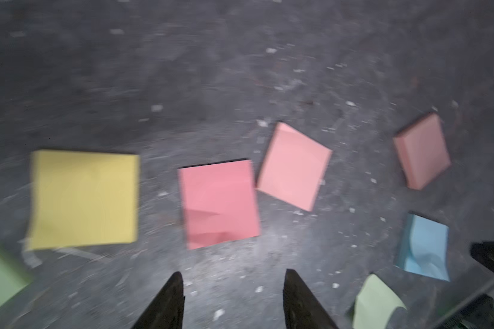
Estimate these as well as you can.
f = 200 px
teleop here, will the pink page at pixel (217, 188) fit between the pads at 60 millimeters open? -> No.
